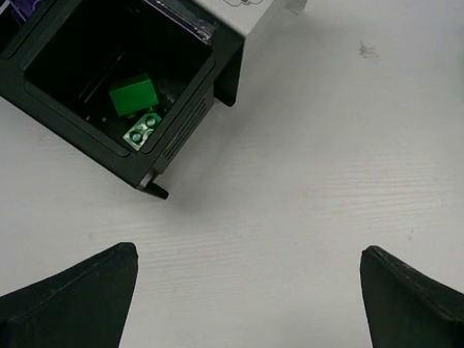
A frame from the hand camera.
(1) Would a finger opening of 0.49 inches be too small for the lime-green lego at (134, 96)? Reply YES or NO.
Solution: YES
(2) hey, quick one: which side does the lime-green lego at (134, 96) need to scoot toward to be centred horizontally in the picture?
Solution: right
